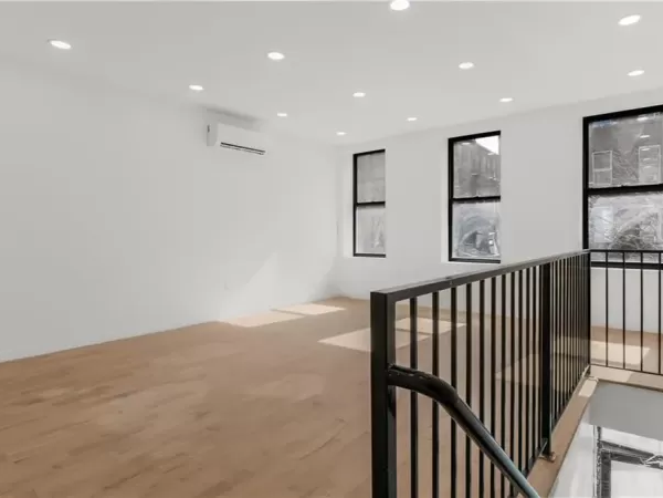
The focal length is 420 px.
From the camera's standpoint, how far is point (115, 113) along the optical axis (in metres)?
4.54

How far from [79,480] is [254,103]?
13.8 ft

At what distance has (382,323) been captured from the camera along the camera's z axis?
98 centimetres

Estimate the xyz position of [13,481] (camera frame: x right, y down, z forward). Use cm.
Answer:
(-143, 105, 193)

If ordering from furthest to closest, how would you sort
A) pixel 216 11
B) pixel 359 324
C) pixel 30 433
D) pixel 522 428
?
pixel 359 324 → pixel 216 11 → pixel 30 433 → pixel 522 428

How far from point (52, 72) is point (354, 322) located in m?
4.16

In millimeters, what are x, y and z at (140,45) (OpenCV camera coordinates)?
(-1550, -1652, 3471)

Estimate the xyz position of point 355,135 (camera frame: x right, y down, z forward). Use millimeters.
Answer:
(385, -1809, 6711)

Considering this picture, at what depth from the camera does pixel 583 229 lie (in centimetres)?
503

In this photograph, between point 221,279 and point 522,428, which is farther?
point 221,279

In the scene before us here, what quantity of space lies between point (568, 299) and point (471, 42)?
2.15m

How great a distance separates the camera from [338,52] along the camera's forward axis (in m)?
3.58

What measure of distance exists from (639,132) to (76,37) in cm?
572

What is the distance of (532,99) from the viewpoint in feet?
15.9

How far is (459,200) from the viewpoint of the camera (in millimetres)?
6251

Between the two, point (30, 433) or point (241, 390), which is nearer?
point (30, 433)

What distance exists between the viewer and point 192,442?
2273mm

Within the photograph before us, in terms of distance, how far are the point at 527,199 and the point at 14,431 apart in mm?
5524

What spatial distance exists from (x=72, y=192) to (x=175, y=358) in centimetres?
196

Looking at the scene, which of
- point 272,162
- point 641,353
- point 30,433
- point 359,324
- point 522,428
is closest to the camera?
point 522,428

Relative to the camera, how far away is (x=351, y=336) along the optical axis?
15.3 feet

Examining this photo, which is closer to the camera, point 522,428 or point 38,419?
point 522,428

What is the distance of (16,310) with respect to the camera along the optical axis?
153 inches
